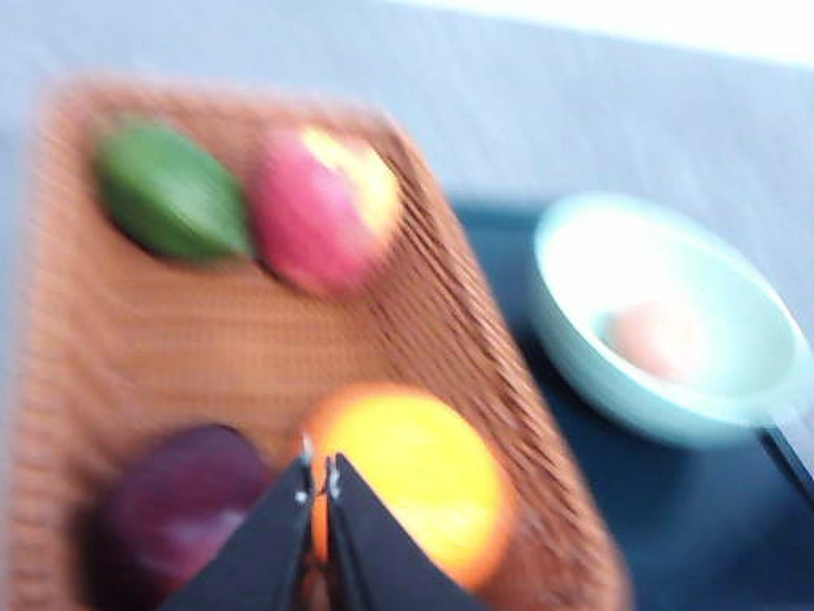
- Width across the green avocado-like fruit, please. Answer in inches.
- 2 inches
- What does the green avocado-like fruit measure lengthwise, in inches?
- 3 inches
